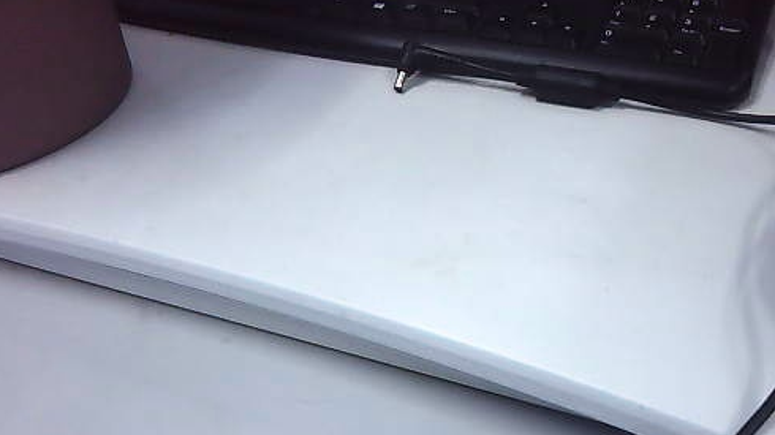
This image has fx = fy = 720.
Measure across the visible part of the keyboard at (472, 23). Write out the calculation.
True span ≈ 38.4 cm
Endpoints: (138, 23), (766, 23)
Apparent span = 766 - 138 = 628 px
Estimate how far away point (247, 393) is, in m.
0.324
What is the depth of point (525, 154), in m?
0.353
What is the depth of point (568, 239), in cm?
30.6
